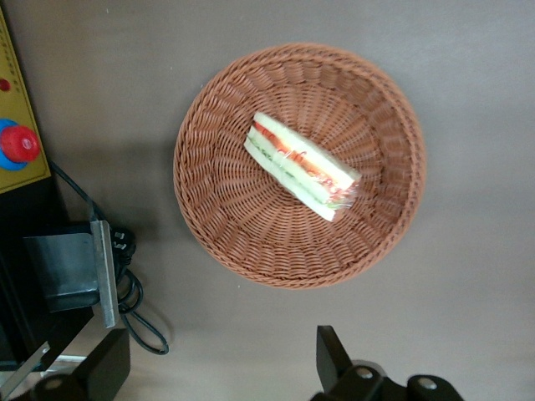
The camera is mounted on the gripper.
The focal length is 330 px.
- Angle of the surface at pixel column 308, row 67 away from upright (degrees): 27
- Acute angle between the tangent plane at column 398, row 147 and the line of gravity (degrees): 29
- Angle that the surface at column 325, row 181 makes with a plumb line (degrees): 51
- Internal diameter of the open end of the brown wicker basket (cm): 27.5
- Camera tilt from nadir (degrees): 19
